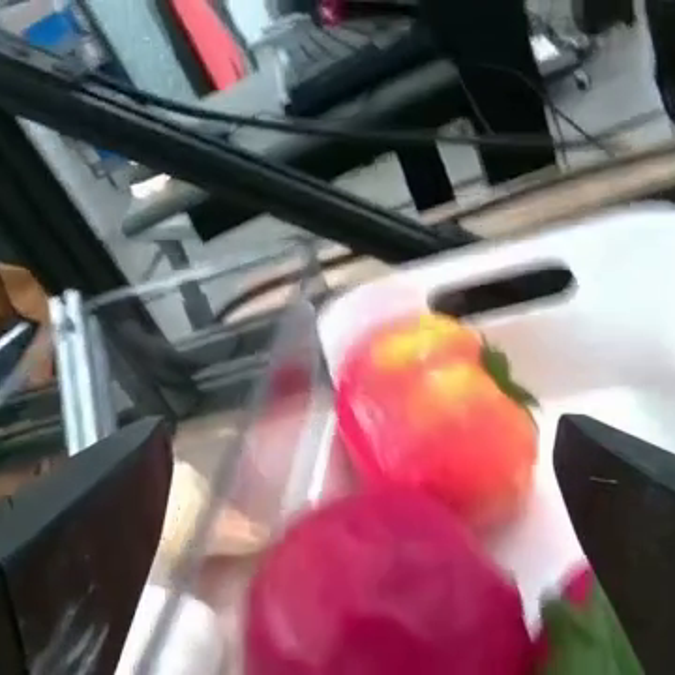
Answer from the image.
On which side, left or right, of the fingers is the white basket at 640,357? Reply in plain English.
Right, no doubt.
How far forward, along the gripper's axis, is the white basket at 640,357 from the tips of the jaws? Roughly is fine. Reply in plain English.
About 5 inches along the axis.
